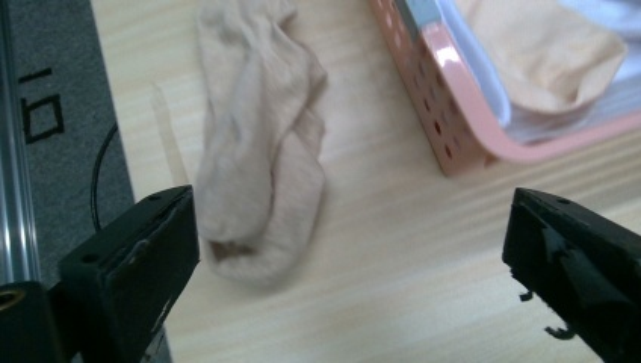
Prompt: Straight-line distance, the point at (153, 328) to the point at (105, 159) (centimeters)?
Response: 102.3 cm

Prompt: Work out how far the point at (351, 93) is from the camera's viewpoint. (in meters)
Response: 0.220 m

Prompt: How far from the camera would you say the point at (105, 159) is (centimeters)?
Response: 91.5 cm

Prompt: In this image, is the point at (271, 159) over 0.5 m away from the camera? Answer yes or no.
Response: no

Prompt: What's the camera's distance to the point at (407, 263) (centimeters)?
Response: 19.8 cm

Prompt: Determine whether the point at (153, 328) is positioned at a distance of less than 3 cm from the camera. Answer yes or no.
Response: no

